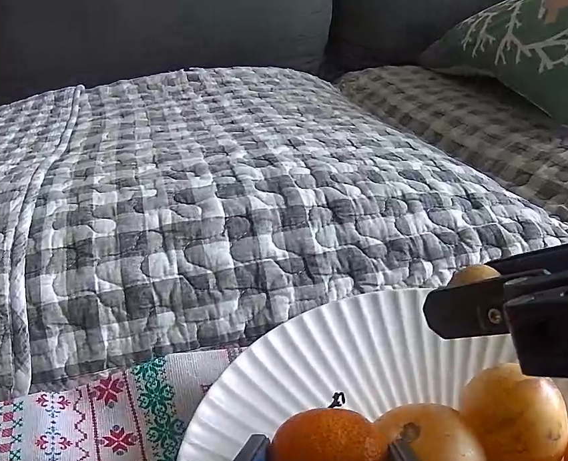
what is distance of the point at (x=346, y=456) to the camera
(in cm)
About 12.7 cm
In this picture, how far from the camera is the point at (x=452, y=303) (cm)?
About 16.8 cm
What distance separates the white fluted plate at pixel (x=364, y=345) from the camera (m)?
About 0.221 m
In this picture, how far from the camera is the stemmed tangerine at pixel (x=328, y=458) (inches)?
About 5.0 in
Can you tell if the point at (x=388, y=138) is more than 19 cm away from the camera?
Yes
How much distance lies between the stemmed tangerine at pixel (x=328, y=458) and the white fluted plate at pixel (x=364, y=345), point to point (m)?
About 0.099 m
